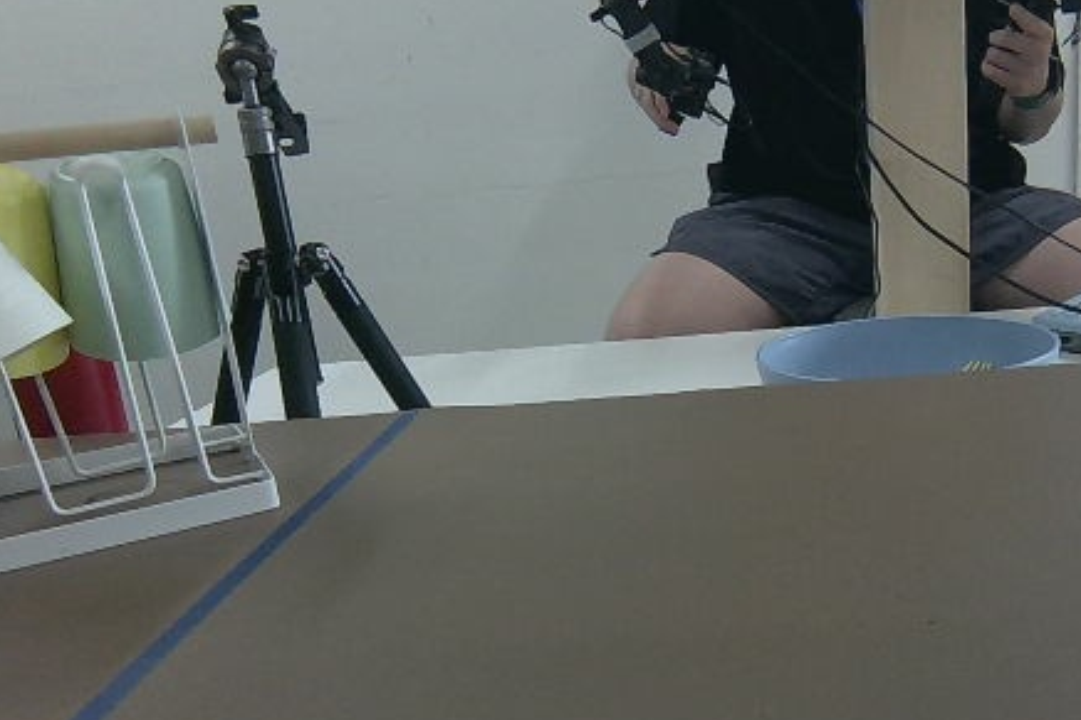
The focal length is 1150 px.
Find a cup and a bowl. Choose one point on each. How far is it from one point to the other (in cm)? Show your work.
Cup: pixel (124, 206), depth ≈ 51.2 cm
Bowl: pixel (894, 347), depth ≈ 83.2 cm
Gap in the image plane ≈ 39.9 cm
Depth gap = 83.2 − 51.2 = 32.0 cm
Straight-line distance = √(gap in the image plane² + depth gap²) = √(39.9² + 32.0²) = 51.1 cm
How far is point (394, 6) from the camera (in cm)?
239.9
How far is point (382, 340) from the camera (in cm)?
87.3
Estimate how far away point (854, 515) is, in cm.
45.6
